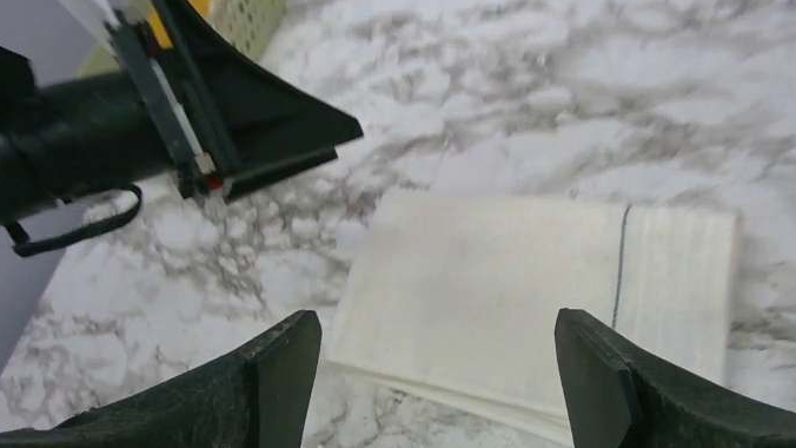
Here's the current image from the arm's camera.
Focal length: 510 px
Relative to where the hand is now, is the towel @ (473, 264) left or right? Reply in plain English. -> Hmm, right.
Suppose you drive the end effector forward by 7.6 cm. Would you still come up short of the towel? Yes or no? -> yes
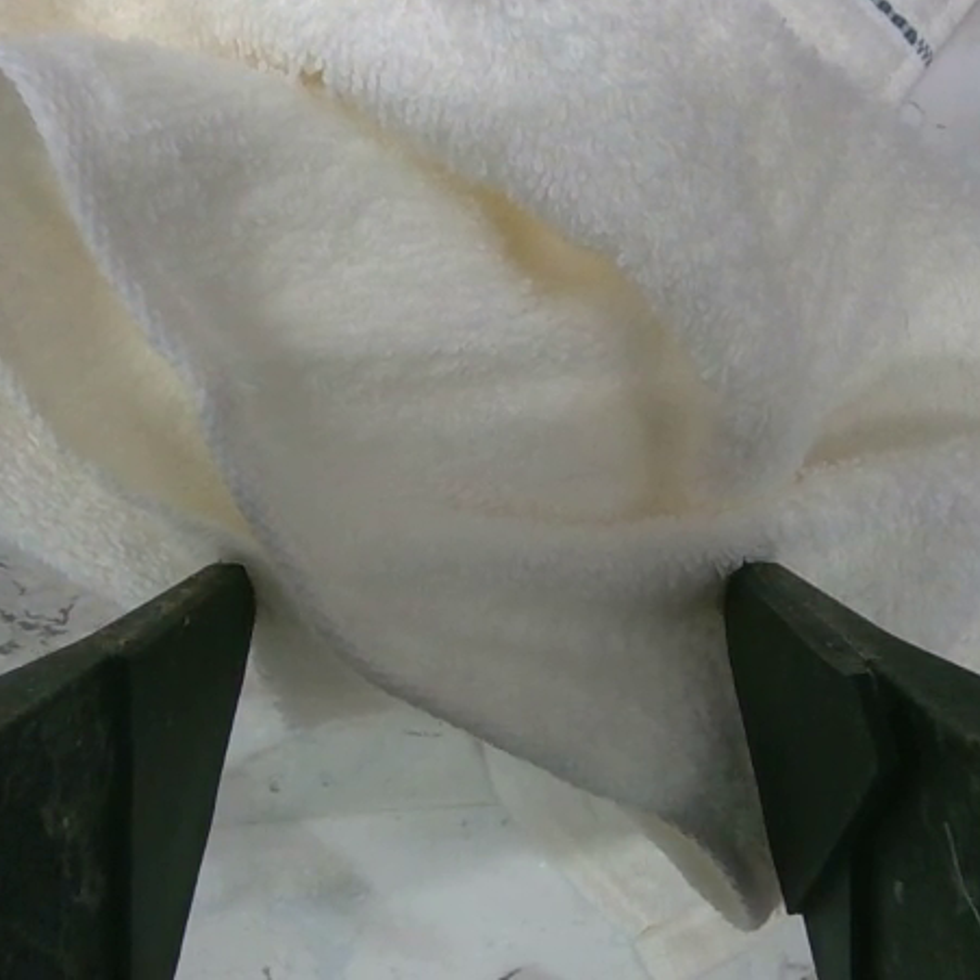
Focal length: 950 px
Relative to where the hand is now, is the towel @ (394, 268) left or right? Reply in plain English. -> Hmm, left.
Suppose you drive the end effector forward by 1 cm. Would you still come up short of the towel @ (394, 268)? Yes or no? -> yes
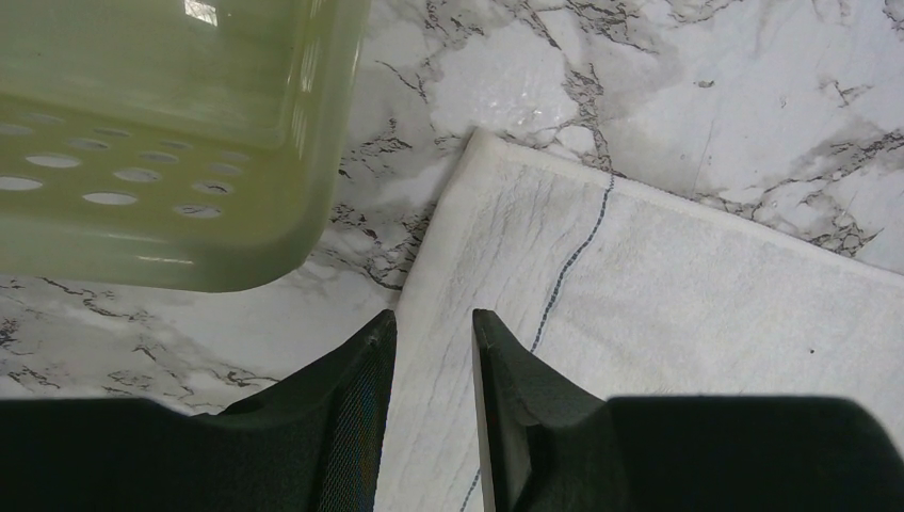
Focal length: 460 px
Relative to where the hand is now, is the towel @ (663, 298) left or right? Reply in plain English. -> Hmm, right.
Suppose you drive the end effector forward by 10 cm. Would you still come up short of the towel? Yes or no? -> no
